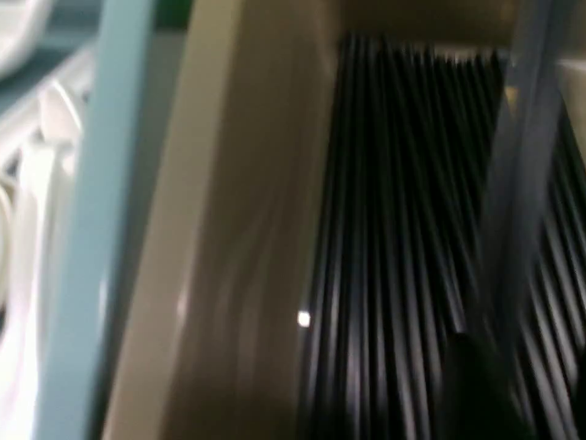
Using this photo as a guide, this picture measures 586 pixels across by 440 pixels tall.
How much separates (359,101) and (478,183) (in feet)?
0.211

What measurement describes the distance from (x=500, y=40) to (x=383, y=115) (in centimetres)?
6.8

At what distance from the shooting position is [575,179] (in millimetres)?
226

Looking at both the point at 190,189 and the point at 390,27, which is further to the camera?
the point at 390,27

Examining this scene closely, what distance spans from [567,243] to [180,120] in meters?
0.158

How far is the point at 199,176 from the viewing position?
0.145 meters

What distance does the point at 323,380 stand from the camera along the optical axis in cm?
21.1

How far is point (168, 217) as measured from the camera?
0.466ft

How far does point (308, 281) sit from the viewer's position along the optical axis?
0.747 feet

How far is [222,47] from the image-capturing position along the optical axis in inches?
6.11

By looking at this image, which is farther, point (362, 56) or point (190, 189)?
point (362, 56)

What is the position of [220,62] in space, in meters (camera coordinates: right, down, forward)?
(-0.020, -0.043, 0.154)

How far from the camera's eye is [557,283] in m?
0.207

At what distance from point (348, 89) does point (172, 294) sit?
15.0 centimetres

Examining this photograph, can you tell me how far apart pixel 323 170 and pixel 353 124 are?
2.5cm

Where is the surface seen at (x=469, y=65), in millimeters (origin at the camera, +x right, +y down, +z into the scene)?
(82, -72, 255)

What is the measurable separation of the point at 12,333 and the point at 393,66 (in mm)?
187

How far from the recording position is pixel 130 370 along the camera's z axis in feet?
0.434

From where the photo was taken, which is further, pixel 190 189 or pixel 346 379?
pixel 346 379

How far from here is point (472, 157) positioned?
235 millimetres

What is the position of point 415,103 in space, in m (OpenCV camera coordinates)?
(0.055, -0.052, 0.247)
